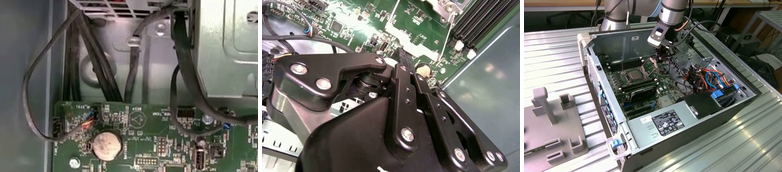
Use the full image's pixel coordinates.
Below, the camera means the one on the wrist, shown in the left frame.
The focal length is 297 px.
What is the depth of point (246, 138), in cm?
21.6
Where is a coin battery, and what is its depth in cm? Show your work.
Position in the image: (106, 144)
Opposite edges: (96, 156), (117, 135)
Apparent size = √((117 - 96)² + (156 - 135)²) = 30 px
Physical size ≈ 2.1 cm
Depth = focal length · physical size / apparent size = 297 · 2.1 / 30 = 20.8 cm
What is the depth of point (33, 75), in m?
0.18
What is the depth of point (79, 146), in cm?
21.6
